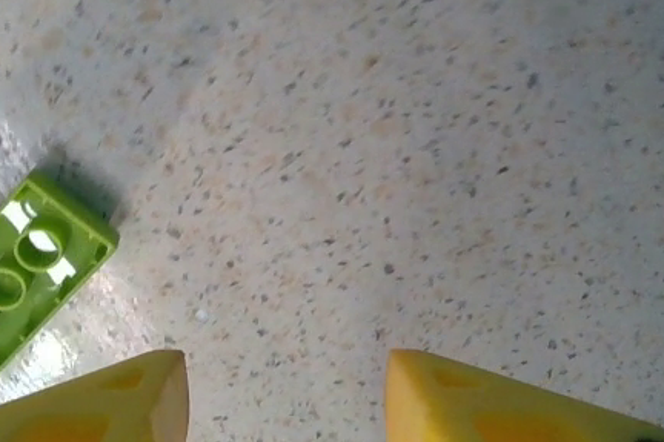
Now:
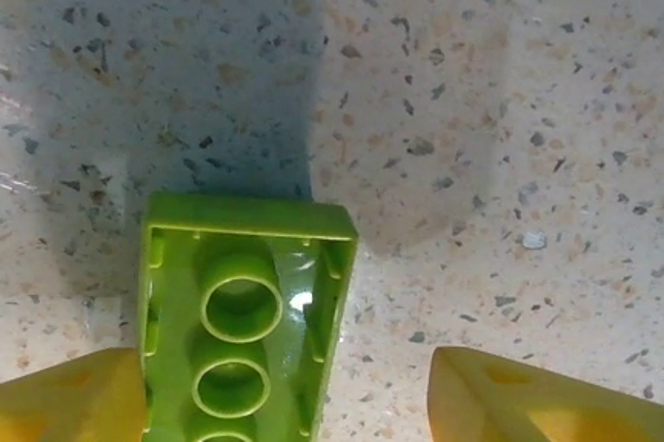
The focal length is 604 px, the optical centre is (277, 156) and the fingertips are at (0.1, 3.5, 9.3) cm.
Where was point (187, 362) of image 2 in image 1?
out of view
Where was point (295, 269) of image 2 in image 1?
[77, 248]
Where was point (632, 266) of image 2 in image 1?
[242, 361]
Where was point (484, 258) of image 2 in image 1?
[172, 309]
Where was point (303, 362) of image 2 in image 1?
[46, 301]
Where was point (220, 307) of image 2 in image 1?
[27, 244]
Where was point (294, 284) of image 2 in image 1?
[71, 257]
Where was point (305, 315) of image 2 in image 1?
[64, 275]
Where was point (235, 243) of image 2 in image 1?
[57, 216]
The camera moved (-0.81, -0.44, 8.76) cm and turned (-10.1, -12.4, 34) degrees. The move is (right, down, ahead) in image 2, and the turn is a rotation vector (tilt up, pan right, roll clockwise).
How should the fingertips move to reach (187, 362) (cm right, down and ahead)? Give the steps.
Same point in image 1: out of view, so can't triangulate
Depth by eye ≈ 10.0 cm
Right of the camera = (x - centre x) × depth / focal length = (187 - 277) × 10.0 / 604 = -1.5 cm
Down from the camera = (y - centre y) × depth / focal length = (362 - 156) × 10.0 / 604 = 3.4 cm
From the fingertips = (right, down, depth) - fingertips = (-1.5, 3.4, 10.0) - (0.1, 3.5, 9.3) = (-1.6, -0.1, 0.7) cm
Between the fingers? maybe
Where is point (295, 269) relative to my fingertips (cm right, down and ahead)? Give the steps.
Same point in image 1: (77, 248)
Lens distortion: small
With the camera's turn undone = (77, 248) rotated by (10.1, 12.4, -34) degrees = (260, 199)
Parallax in y = 199 - 269 = -70 px
Pixels from centre = 199 - 156 = 43 px
Depth = (focal length × move down - pixels from centre × move ahead) / parallax = (604 × (-0.44) - 43 × 8.76) / (-70) = (-265.76 - 376.68) / (-70) = -642.44 / (-70) = 9.2 cm
Right of the camera = (x - centre x) × depth / focal length = (295 - 277) × 9.2 / 604 = 0.3 cm
Down from the camera = (y - centre y) × depth / focal length = (269 - 156) × 9.2 / 604 = 1.7 cm
From the fingertips = (right, down, depth) - fingertips = (0.3, 1.7, 9.2) - (0.1, 3.5, 9.3) = (0.2, -1.8, -0.1) cm
Between the fingers? maybe
